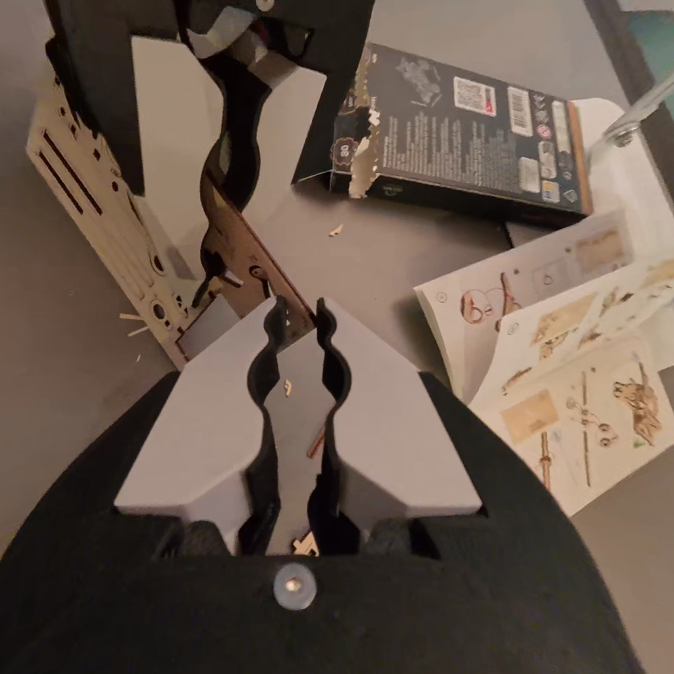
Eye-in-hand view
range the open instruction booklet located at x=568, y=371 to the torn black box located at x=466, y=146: 16.6 cm
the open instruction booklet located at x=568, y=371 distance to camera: 26.7 cm
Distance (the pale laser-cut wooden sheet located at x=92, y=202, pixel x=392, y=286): 17.4 cm
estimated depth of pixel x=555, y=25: 34.4 cm
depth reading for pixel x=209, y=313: 19.4 cm
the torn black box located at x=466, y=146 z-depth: 24.5 cm
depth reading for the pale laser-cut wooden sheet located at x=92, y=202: 15.5 cm
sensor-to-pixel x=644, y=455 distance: 28.2 cm
